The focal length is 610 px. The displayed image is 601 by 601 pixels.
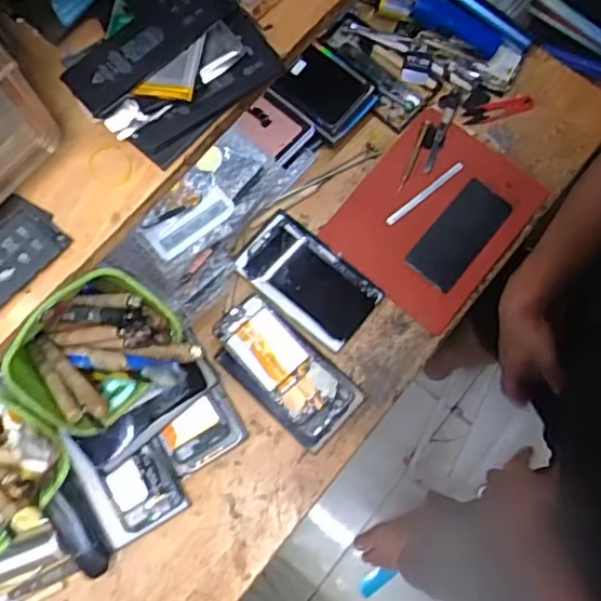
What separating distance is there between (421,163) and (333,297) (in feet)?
0.697

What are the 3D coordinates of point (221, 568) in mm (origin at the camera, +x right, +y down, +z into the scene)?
(-91, 305, 699)

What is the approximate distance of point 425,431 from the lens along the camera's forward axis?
1342 mm

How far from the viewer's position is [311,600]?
1.284 meters

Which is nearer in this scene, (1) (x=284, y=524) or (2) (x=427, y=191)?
(1) (x=284, y=524)

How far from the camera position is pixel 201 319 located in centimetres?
74.9

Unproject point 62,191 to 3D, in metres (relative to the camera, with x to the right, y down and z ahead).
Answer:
(-0.154, -0.070, 0.396)

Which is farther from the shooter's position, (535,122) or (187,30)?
(535,122)

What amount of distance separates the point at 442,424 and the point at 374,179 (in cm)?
72.9

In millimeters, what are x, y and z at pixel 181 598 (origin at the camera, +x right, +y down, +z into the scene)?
(-135, 337, 693)

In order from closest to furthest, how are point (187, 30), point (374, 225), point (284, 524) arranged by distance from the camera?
1. point (187, 30)
2. point (284, 524)
3. point (374, 225)

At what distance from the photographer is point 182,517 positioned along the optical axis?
27.94 inches

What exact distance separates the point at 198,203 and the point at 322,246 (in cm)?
19.5

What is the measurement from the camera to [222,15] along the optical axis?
0.392 metres

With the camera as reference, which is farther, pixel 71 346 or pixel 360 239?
pixel 360 239

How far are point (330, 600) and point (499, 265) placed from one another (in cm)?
87.0

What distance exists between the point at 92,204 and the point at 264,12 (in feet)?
0.577

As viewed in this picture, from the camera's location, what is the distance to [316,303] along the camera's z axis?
2.462 feet

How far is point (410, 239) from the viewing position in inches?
30.20

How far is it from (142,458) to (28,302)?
14.88 inches

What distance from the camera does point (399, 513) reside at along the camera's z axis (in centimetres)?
130.7

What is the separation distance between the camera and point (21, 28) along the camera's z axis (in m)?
0.411

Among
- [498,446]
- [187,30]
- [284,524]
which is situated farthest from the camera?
[498,446]
